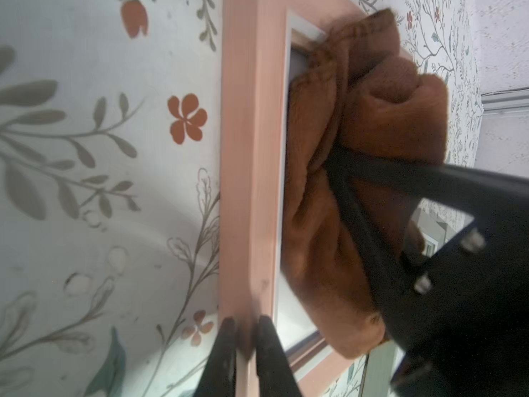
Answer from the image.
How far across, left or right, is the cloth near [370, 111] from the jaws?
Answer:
4.9 centimeters right
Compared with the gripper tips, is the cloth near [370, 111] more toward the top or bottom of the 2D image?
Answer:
top
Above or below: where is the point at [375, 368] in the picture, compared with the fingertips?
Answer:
below
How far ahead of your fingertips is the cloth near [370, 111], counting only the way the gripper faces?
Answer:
approx. 4.0 centimeters
